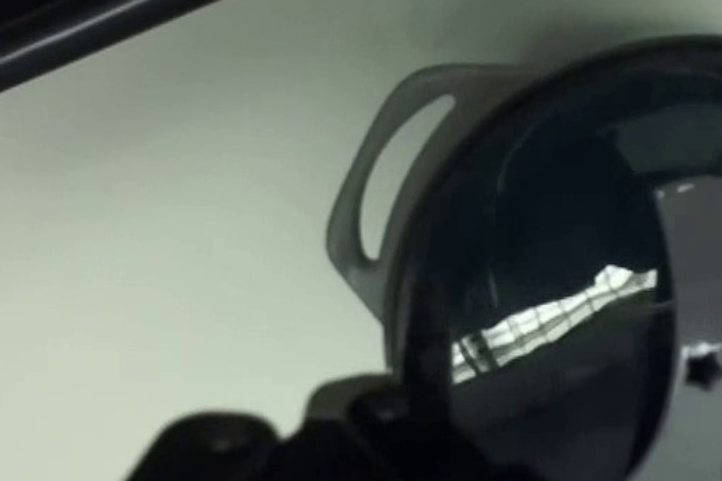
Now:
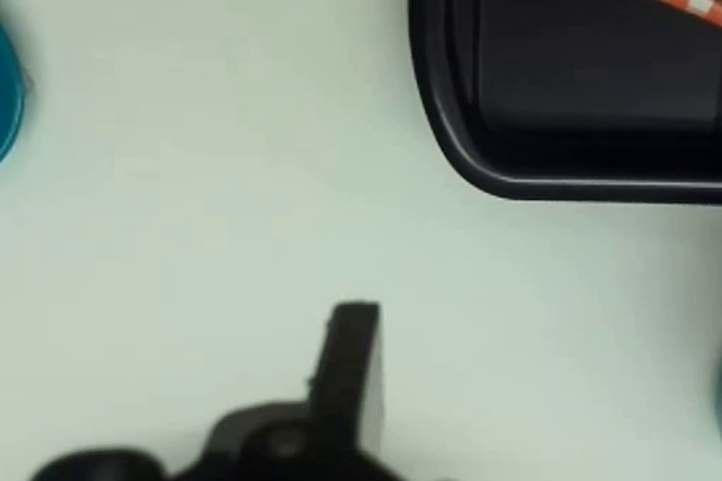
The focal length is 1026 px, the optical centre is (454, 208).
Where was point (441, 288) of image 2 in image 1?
[10, 305]
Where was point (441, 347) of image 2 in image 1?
[58, 396]
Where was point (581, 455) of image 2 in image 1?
out of view
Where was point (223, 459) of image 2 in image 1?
on the gripper
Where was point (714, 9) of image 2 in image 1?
out of view
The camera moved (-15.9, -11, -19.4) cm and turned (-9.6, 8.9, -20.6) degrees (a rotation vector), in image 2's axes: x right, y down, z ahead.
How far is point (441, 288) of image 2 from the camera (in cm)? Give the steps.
Match in image 1: (10, 305)
Lens distortion: small
With the camera's turn undone = (10, 305) rotated by (9.6, -8.9, 20.6) degrees = (-173, -72)
Shift in x = -173 - 441 = -614 px
Pixels from centre = -173 - 454 = -627 px
Depth = (focal length * move right - pixels from centre * move ahead) / shift = (1026 * (-15.9) - (-627) * (-19.4)) / (-614) = (-16313.4 - 12163.8) / (-614) = -28477.2 / (-614) = 46.4 cm
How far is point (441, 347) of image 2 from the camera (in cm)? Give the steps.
Match in image 1: (58, 396)
Lens distortion: small
With the camera's turn undone = (58, 396) rotated by (9.6, -8.9, 20.6) degrees = (-147, 42)
Shift in x = -147 - 441 = -588 px
Pixels from centre = -147 - 454 = -601 px
Depth = (focal length * move right - pixels from centre * move ahead) / shift = (1026 * (-15.9) - (-601) * (-19.4)) / (-588) = (-16313.4 - 11659.4) / (-588) = -27972.8 / (-588) = 47.6 cm
